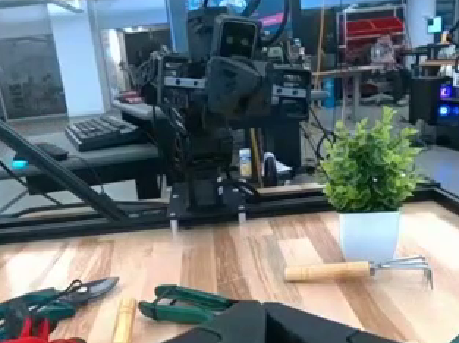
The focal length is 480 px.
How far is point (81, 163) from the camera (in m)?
1.015
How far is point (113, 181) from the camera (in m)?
1.055
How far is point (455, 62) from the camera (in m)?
4.401
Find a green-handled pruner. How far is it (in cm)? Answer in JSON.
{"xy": [166, 311], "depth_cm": 47.9}
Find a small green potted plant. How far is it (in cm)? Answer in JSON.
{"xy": [368, 166], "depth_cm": 50.9}
